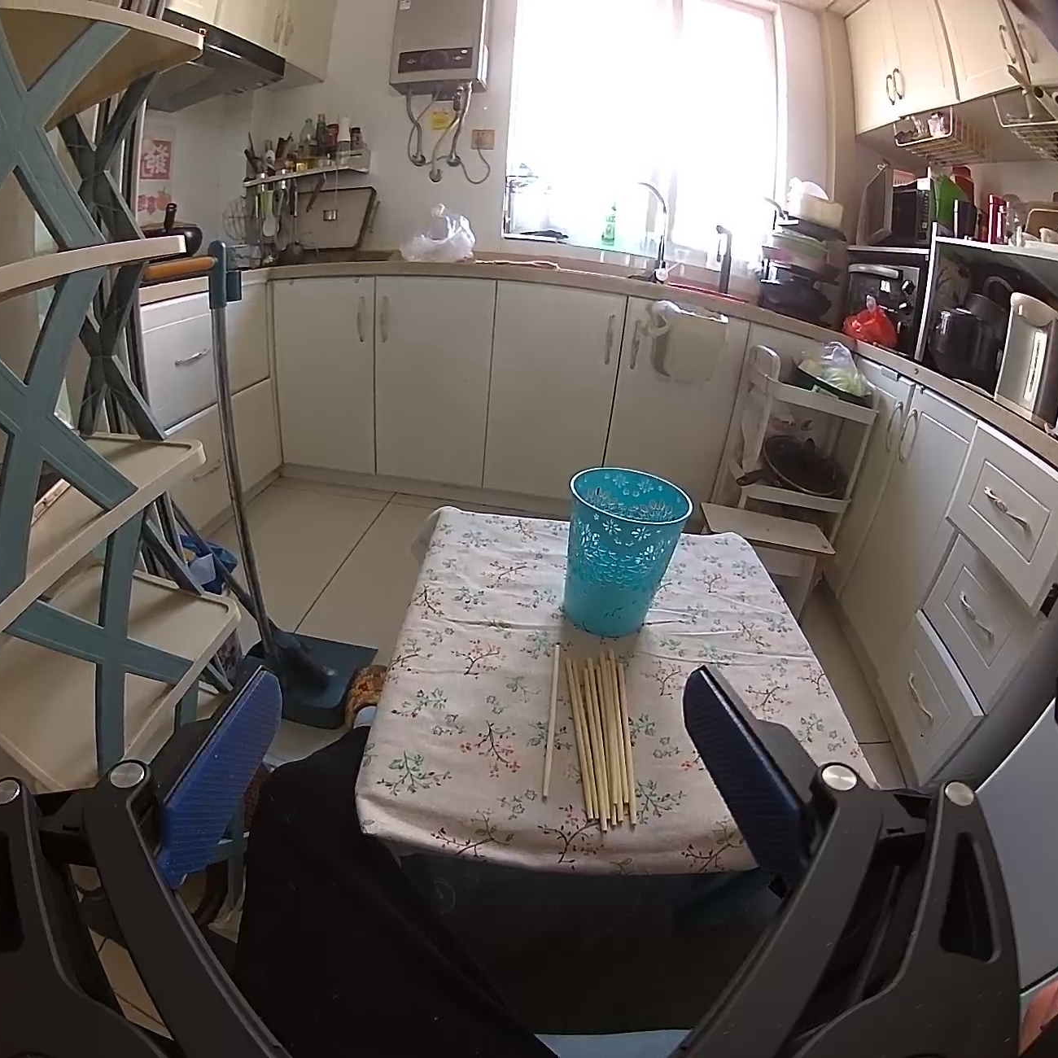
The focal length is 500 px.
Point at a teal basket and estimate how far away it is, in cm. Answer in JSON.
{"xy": [611, 578], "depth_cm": 51.0}
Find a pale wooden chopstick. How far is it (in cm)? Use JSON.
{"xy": [557, 644], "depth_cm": 53.9}
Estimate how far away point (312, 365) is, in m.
1.529
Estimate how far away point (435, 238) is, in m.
1.444
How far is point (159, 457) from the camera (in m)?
0.332
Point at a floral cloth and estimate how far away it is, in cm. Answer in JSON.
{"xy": [448, 780], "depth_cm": 37.7}
